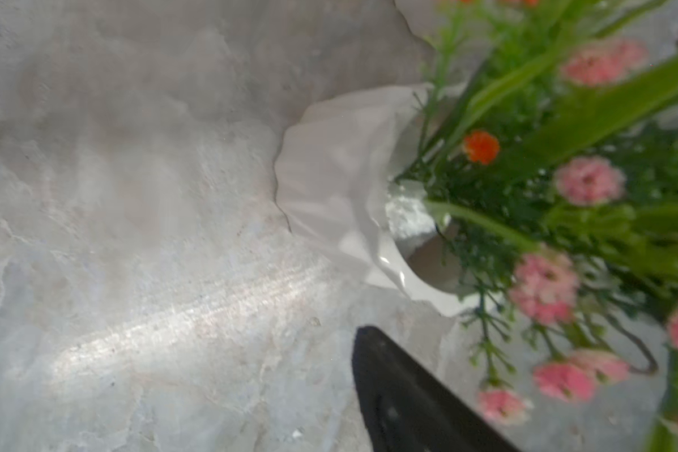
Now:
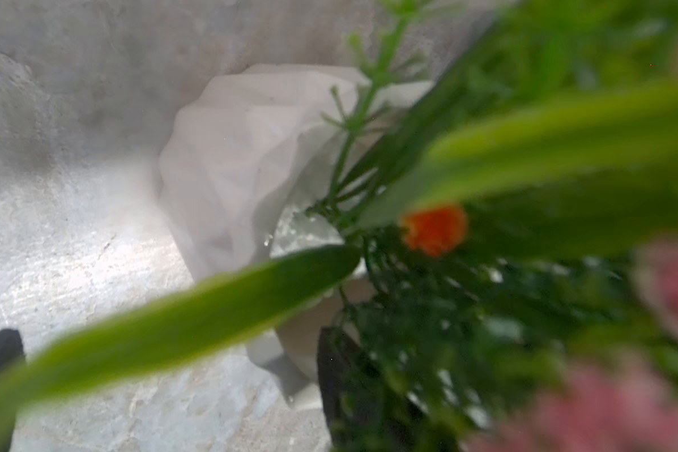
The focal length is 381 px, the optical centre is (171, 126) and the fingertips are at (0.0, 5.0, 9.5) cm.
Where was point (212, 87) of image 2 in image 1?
[311, 110]
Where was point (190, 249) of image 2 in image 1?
[318, 213]
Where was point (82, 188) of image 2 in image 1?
[221, 188]
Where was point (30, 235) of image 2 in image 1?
[186, 224]
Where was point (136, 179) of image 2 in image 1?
[258, 182]
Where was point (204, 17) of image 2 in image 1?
[299, 65]
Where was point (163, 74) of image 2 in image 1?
[273, 105]
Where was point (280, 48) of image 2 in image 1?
[354, 83]
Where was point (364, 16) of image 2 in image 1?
[414, 57]
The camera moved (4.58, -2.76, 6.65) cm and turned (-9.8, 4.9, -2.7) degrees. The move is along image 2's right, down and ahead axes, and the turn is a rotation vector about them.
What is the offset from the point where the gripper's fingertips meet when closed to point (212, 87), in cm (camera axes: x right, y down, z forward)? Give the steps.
In image 1: (311, 110)
Lens distortion: small
Without the rotation = (311, 110) rotated by (9.8, -4.9, 2.7) degrees = (280, 51)
Parallax in x = 280 - 212 = 68 px
Pixels from centre = 280 - 171 = 109 px
Depth = (focal length * move right - pixels from centre * move ahead) / parallax = (381 * 4.58 - 109 * 6.65) / 68 = (1744.98 - 724.85) / 68 = 1020.13 / 68 = 15.0 cm
Right of the camera = (x - centre x) * depth / focal length = (212 - 171) * 15.0 / 381 = 1.6 cm
Down from the camera = (y - centre y) * depth / focal length = (87 - 126) * 15.0 / 381 = -1.5 cm
Offset = (right, down, depth) - fingertips = (1.6, -1.5, 15.0) - (0.0, 5.0, 9.5) = (1.6, -6.5, 5.5) cm
Is that point where the fingertips would close? no
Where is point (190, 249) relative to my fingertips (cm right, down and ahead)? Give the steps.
In image 1: (318, 213)
Lens distortion: small
Without the rotation = (318, 213) rotated by (9.8, -4.9, 2.7) degrees = (276, 151)
Parallax in y = 151 - 249 = -98 px
Pixels from centre = 151 - 126 = 25 px
Depth = (focal length * move down - pixels from centre * move ahead) / parallax = (381 * (-2.76) - 25 * 6.65) / (-98) = (-1051.56 - 166.25) / (-98) = -1217.81 / (-98) = 12.4 cm
Right of the camera ~ 0.6 cm
Down from the camera ~ 3.8 cm
Offset = (right, down, depth) - fingertips = (0.6, 3.8, 12.4) - (0.0, 5.0, 9.5) = (0.6, -1.2, 2.9) cm
Is that point where the fingertips would close? no
